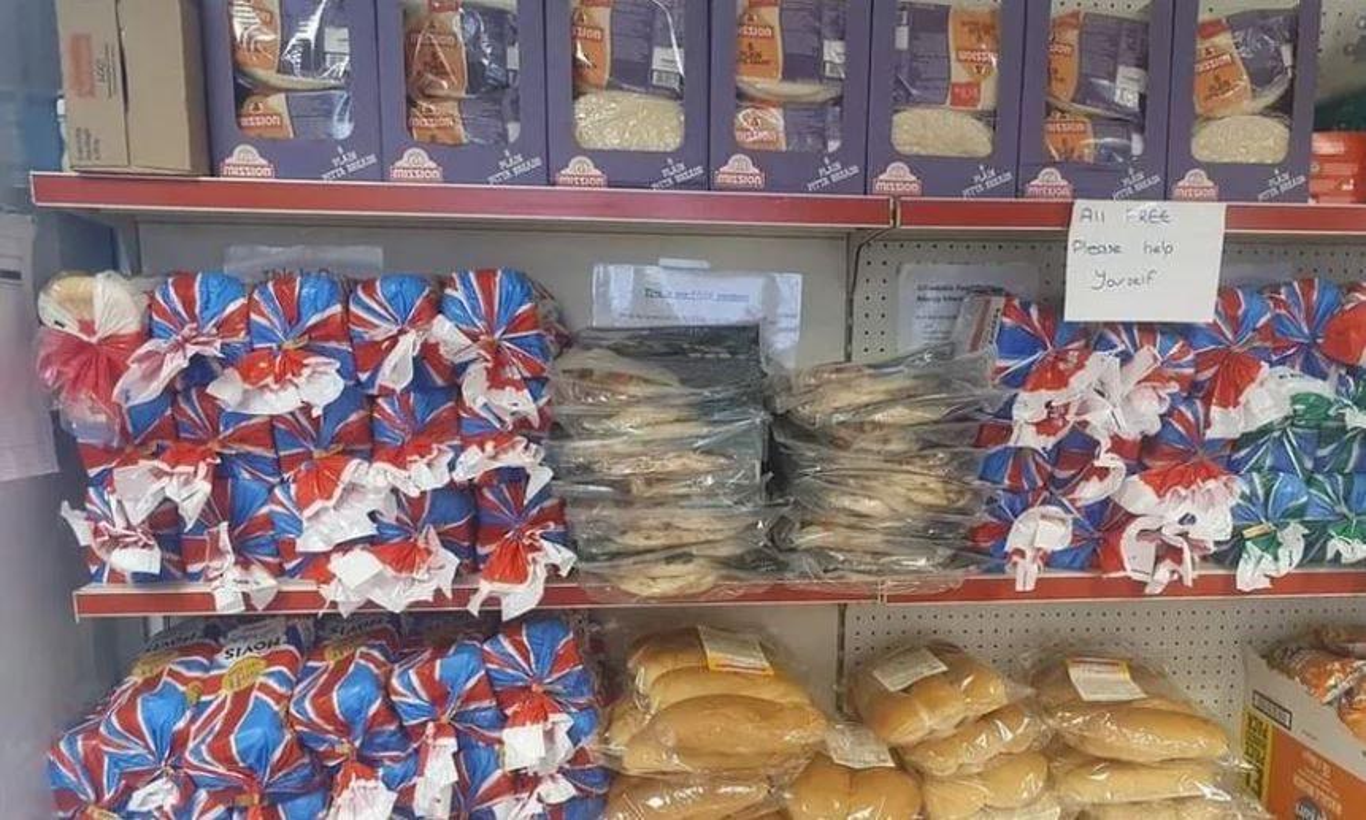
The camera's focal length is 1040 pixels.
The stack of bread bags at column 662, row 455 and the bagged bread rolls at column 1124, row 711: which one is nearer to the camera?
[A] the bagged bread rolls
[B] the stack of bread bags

B

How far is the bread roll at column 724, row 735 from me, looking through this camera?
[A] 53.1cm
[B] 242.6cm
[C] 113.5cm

C

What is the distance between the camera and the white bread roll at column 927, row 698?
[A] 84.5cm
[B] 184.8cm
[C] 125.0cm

C

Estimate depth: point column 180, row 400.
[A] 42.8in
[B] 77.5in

A

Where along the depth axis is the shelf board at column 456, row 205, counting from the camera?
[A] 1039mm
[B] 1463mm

A

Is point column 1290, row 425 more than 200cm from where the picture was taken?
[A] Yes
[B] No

B

